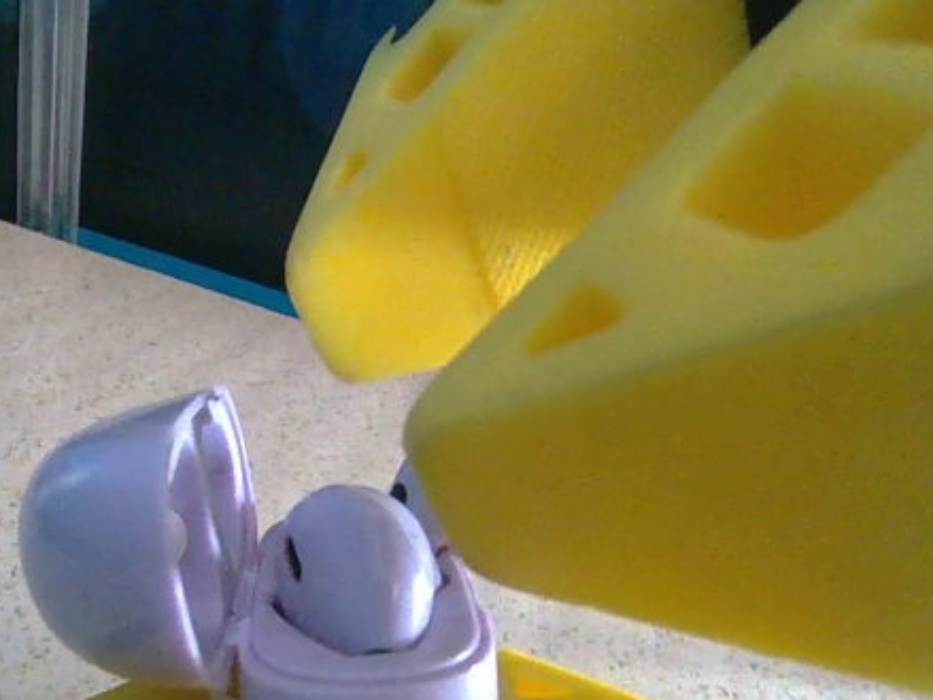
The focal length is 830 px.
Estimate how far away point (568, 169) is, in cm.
8.6
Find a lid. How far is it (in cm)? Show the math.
Pixel: (137, 509)
Edges: (138, 411), (138, 677)
Apparent span = 677 - 411 = 266 px
Actual span ≈ 2.0 cm
Distance = focal length · actual span / apparent span = 830 · 2.0 / 266 = 6.2 cm
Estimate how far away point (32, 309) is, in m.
0.555
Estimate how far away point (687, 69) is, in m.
0.086
